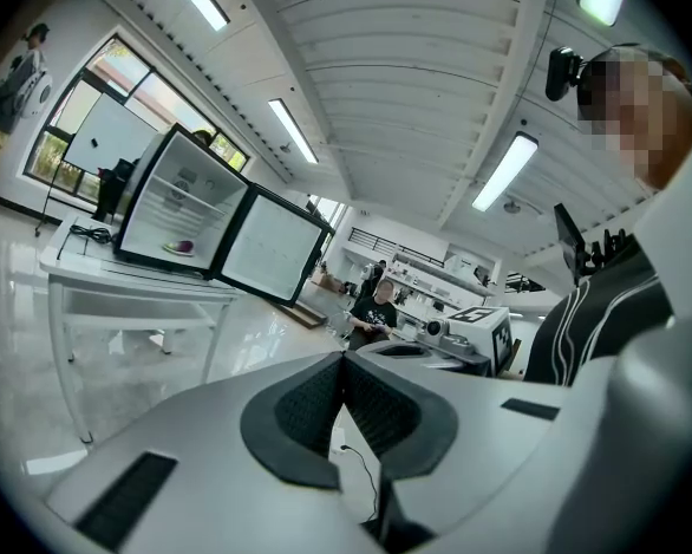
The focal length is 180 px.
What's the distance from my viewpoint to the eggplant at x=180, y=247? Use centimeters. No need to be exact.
~60 cm

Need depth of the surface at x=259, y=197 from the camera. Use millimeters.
~701 mm

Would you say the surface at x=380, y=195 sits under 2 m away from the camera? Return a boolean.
false

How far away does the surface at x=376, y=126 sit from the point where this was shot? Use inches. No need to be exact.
~73 in

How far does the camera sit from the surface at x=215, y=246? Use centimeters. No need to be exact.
~69 cm

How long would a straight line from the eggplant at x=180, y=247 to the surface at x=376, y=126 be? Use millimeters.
~2478 mm

